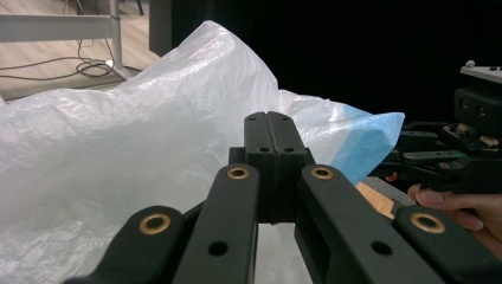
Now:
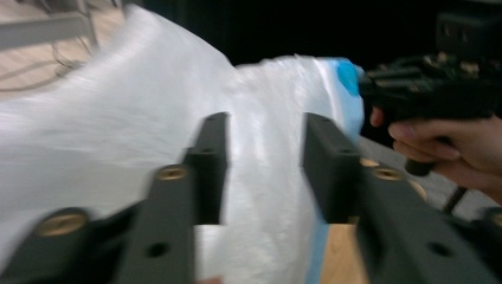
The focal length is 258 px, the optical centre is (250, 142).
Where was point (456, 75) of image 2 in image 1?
moved
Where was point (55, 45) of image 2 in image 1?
[81, 43]
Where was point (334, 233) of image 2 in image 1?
hidden
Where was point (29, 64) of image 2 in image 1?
[53, 57]
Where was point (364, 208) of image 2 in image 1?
on the gripper
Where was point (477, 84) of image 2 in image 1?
moved
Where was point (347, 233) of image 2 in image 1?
hidden
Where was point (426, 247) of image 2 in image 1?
on the gripper
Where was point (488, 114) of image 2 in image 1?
out of view
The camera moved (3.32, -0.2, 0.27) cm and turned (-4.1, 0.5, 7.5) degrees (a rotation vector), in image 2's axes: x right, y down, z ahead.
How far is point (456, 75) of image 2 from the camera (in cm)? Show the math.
Match in image 1: it moved, so can't triangulate
Depth ~ 18.6 cm
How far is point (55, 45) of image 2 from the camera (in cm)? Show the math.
Match in image 1: (81, 43)
Lens distortion: small
Corrected for the turn = (81, 43) rotated by (4.1, -0.5, -7.5) degrees = (60, 45)
Disparity in x = 60 - 55 = 5 px, too small to triangulate
Depth ~ 202.9 cm
